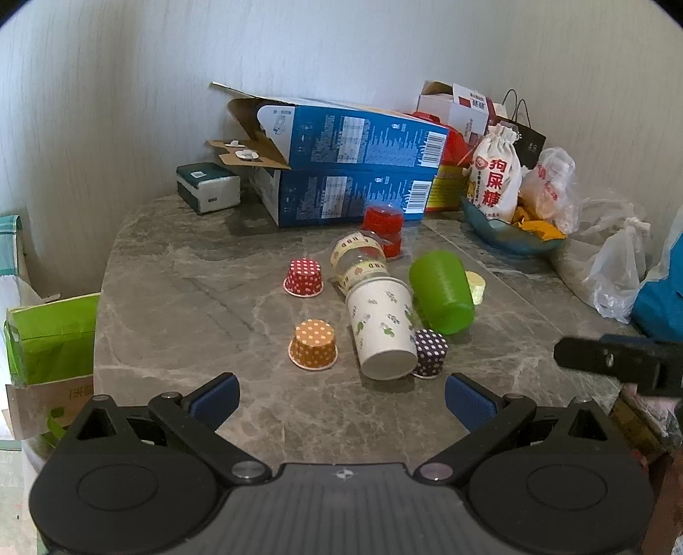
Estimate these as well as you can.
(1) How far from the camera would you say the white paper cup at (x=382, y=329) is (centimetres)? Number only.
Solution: 27.8
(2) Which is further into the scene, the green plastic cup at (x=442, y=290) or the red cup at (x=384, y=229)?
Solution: red cup
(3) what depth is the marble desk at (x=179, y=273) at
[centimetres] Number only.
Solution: 38.6
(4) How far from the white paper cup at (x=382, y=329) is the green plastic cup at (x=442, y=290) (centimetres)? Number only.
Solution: 10.7
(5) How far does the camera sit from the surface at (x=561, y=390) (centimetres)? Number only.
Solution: 31.3
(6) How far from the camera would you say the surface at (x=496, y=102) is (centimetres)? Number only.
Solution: 85.0
